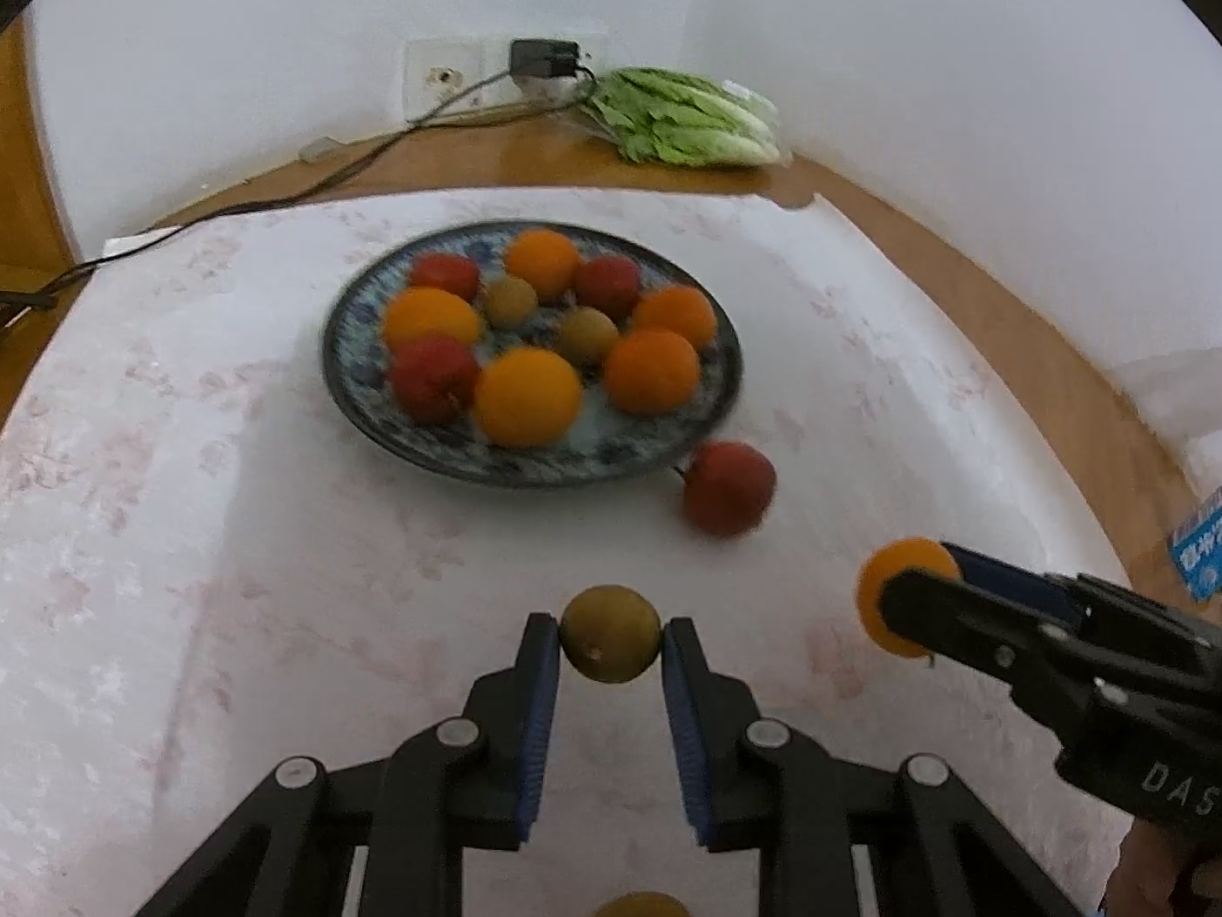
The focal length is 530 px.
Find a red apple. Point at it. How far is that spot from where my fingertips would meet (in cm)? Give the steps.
Where the fingertips would meet: at (603, 633), depth ≈ 13.1 cm
Red apple: at (729, 488), depth ≈ 16.9 cm
Ahead = object depth − fingertip depth = 16.9 − 13.1 = 3.8 cm
Right of the fingertips ≈ 4.1 cm
Down from the fingertips ≈ -3.7 cm
Straight-line distance = √(ahead² + right² + down²) = √(3.8² + 4.1² + (-3.7)²) = 6.7 cm
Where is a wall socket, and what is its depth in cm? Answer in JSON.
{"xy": [445, 77], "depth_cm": 38.8}
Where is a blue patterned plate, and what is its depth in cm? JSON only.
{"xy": [384, 429], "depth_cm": 17.0}
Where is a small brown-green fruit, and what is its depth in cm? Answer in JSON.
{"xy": [610, 631], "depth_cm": 11.5}
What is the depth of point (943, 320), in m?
0.303
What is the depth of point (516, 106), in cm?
47.1
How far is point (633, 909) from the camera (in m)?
0.097
